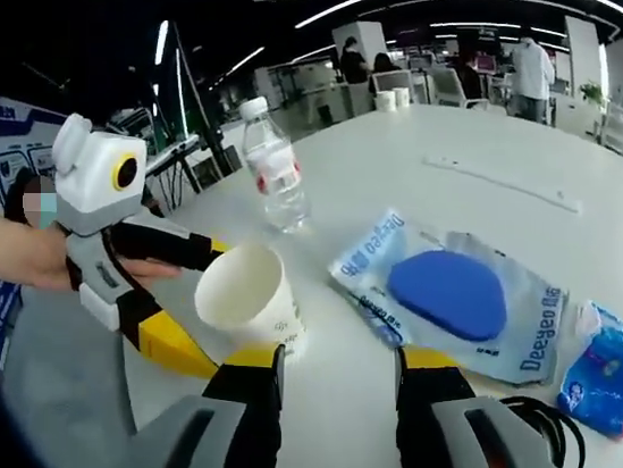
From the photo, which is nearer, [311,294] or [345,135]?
[311,294]

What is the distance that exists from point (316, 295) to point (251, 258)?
8.0cm

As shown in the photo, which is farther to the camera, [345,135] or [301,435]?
[345,135]

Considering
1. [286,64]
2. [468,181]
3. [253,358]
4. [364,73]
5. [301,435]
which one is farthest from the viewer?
[286,64]

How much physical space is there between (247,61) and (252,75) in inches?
14.69

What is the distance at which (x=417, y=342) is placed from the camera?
15.1 cm

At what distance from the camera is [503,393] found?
95mm

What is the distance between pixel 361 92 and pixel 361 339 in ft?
11.747

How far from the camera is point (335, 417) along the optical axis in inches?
5.08

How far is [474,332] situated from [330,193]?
29.2 cm

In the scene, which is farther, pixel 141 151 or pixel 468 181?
pixel 468 181

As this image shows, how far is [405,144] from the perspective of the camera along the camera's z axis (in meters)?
0.482

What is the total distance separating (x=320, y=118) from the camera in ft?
14.971

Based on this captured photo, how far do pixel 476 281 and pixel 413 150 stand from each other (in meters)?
0.362

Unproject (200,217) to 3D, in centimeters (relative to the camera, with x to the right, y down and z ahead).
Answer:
(-23.6, -3.6, 46.9)

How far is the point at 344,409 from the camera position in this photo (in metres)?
0.132

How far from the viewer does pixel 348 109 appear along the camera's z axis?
12.423 feet

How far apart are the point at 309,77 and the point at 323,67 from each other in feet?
1.390

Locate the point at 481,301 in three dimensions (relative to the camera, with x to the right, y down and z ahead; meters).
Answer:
(0.135, 0.054, 0.150)

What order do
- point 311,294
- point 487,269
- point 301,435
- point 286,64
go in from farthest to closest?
1. point 286,64
2. point 311,294
3. point 487,269
4. point 301,435

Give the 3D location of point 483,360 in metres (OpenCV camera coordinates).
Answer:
(0.116, 0.087, 0.115)

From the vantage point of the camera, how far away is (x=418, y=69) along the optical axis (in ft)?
8.080

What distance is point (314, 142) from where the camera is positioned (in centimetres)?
65.9
